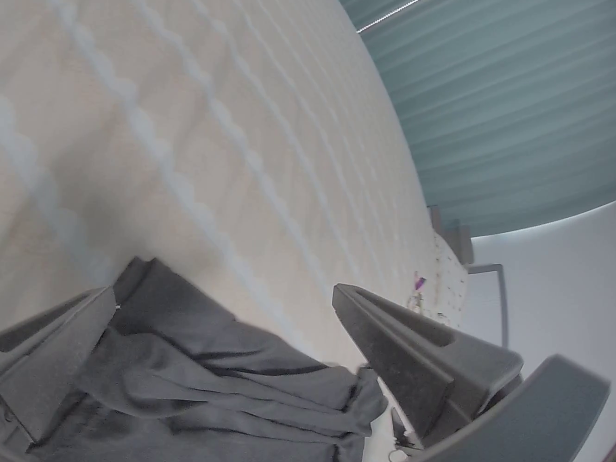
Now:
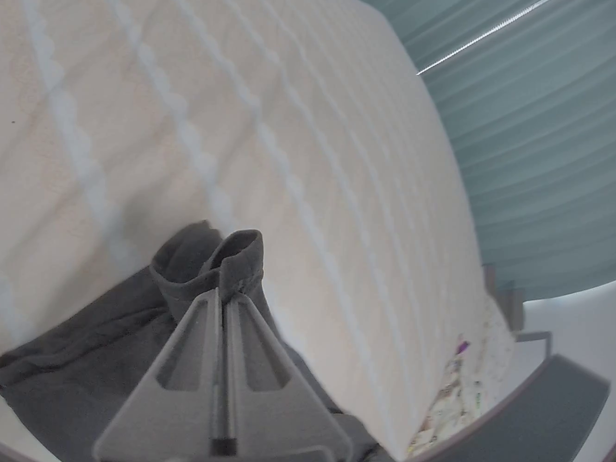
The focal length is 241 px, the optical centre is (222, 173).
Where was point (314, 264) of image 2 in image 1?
[280, 233]
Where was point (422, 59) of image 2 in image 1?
[361, 18]
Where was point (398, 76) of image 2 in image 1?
[340, 37]
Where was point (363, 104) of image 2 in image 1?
[309, 68]
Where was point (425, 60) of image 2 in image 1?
[364, 19]
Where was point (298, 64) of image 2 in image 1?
[245, 33]
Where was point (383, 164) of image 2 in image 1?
[332, 126]
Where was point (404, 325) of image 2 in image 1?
[365, 273]
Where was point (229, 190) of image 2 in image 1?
[190, 175]
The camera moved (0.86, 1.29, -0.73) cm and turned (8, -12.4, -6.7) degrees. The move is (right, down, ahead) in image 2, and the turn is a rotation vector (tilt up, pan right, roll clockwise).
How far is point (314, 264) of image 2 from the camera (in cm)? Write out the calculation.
In image 1: (280, 233)
Lens distortion: too large to triangulate
Estimated depth ≈ 21.1 cm
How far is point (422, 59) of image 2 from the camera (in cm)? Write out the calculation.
In image 1: (361, 18)
Lens distortion: too large to triangulate
Estimated depth ≈ 101.1 cm
